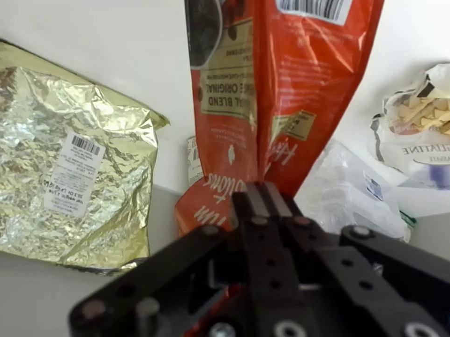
Prompt: For the label at (x=68, y=193), is its width over 10 cm? (Y/N)
Response: N

Prompt: How much length does the label at (x=68, y=193) have?
Response: 10.8 cm

